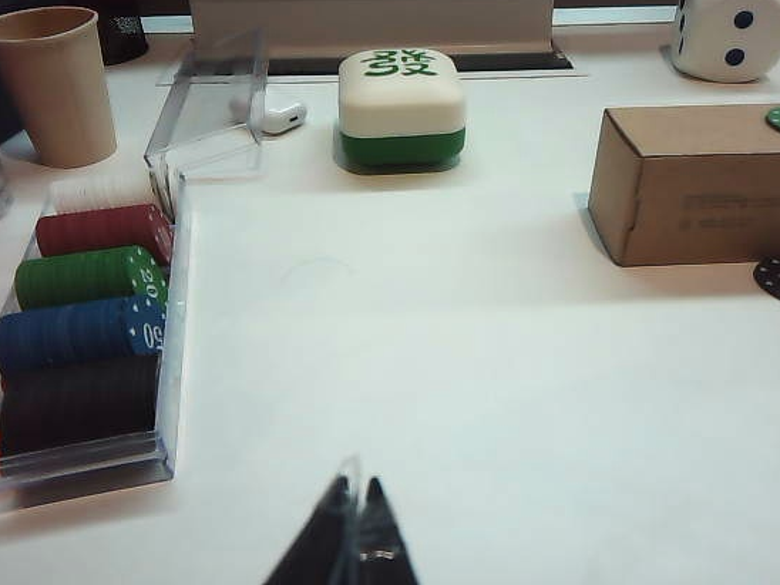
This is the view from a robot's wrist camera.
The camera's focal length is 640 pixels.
[request] how far are the fingertips from the box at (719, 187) (cm)?
[reply] approx. 29.6 centimetres
[request] how far are the fingertips from the paper cup (cm)?
[reply] approx. 41.7 centimetres
[request] how far are the fingertips from the white-and-green case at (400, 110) (cm)?
[reply] approx. 34.5 centimetres
